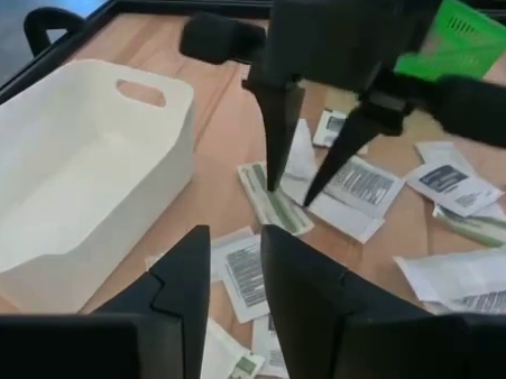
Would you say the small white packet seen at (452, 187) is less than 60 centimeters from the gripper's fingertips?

Yes

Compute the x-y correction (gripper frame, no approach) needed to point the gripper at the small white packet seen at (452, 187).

19.4 centimeters right, then 5.2 centimeters down

